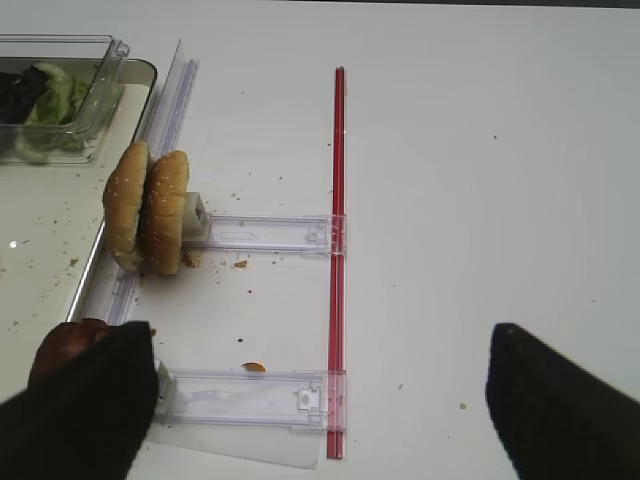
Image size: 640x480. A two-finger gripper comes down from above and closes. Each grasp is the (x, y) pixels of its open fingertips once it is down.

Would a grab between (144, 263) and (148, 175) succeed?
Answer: No

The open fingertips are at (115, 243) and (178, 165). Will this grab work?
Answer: No

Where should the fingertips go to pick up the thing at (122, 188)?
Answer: [[92, 204], [203, 199]]

